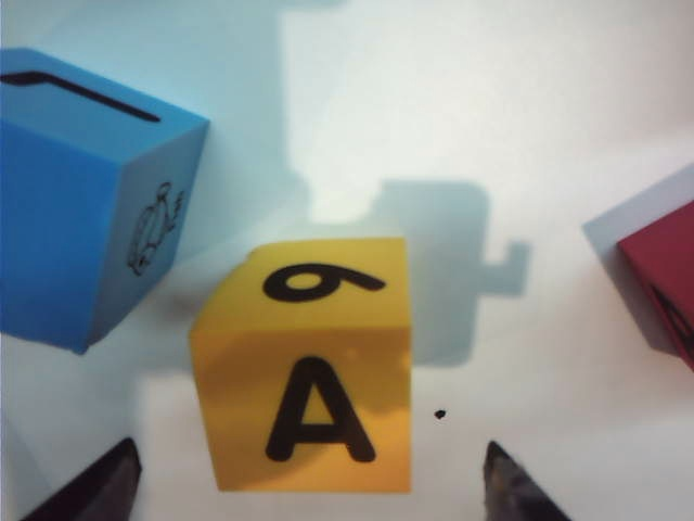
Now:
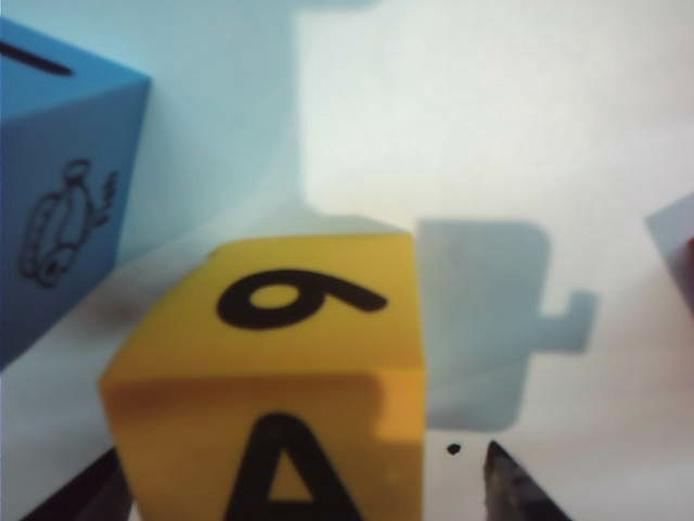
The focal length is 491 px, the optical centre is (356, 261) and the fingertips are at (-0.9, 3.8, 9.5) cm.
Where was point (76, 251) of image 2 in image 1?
[155, 249]
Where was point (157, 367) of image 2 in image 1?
[227, 326]
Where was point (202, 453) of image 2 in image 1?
[256, 387]
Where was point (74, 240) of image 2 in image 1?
[155, 241]
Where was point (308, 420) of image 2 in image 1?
[331, 361]
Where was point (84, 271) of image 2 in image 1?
[157, 265]
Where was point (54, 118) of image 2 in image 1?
[157, 154]
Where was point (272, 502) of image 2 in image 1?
[305, 423]
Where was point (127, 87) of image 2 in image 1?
[196, 129]
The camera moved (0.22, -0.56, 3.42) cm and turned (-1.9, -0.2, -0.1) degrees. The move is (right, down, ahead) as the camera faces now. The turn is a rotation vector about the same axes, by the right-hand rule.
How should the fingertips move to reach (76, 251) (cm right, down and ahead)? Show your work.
In image 1: (155, 249)
Lens distortion: small
With the camera's turn undone = (155, 249) rotated by (1.9, 0.2, 0.1) degrees = (157, 232)
Disparity in x = 157 - 76 = 81 px
Pixels from centre = 157 - 356 = -199 px
Depth = (focal length * move right - pixels from centre * move ahead) / disparity = (491 * 0.22 - (-199) * 3.42) / 81 = (108.02 - (-680.58)) / 81 = 788.6 / 81 = 9.7 cm
Right of the camera = (x - centre x) * depth / focal length = (76 - 356) * 9.7 / 491 = -5.5 cm
Down from the camera = (y - centre y) * depth / focal length = (251 - 261) * 9.7 / 491 = -0.2 cm
From the fingertips = (right, down, depth) - fingertips = (-5.5, -0.2, 9.7) - (-0.9, 3.8, 9.5) = (-4.6, -4.0, 0.2) cm
Would the fingertips close on that exact spot? no
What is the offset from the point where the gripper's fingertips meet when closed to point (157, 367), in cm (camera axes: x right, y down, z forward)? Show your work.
In image 1: (227, 326)
Lens distortion: small
With the camera's turn undone = (227, 326) rotated by (1.9, 0.2, 0.1) degrees = (229, 309)
Disparity in x = 229 - 157 = 72 px
Pixels from centre = 229 - 356 = -127 px
Depth = (focal length * move right - pixels from centre * move ahead) / disparity = (491 * 0.22 - (-127) * 3.42) / 72 = (108.02 - (-434.34)) / 72 = 542.36 / 72 = 7.5 cm
Right of the camera = (x - centre x) * depth / focal length = (157 - 356) * 7.5 / 491 = -3.0 cm
Down from the camera = (y - centre y) * depth / focal length = (367 - 261) * 7.5 / 491 = 1.6 cm
From the fingertips = (right, down, depth) - fingertips = (-3.0, 1.6, 7.5) - (-0.9, 3.8, 9.5) = (-2.1, -2.2, -2.0) cm
Would the fingertips close on that exact spot? no
